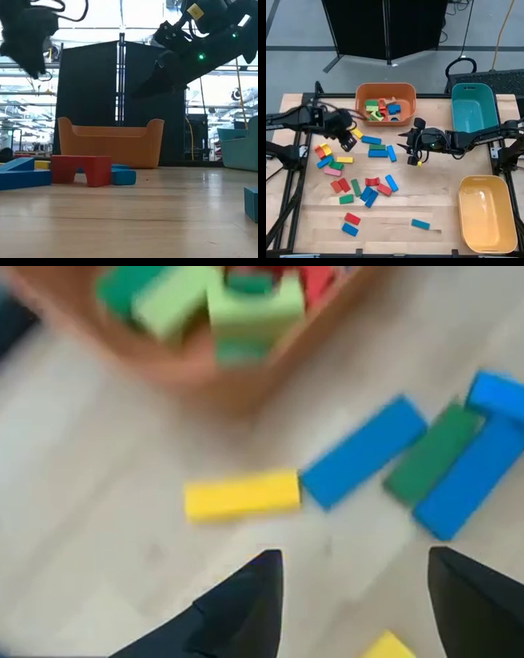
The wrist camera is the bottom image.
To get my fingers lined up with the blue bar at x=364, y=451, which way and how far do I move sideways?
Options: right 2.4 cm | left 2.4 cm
right 2.4 cm
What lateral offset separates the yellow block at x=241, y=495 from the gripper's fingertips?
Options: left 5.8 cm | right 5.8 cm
left 5.8 cm
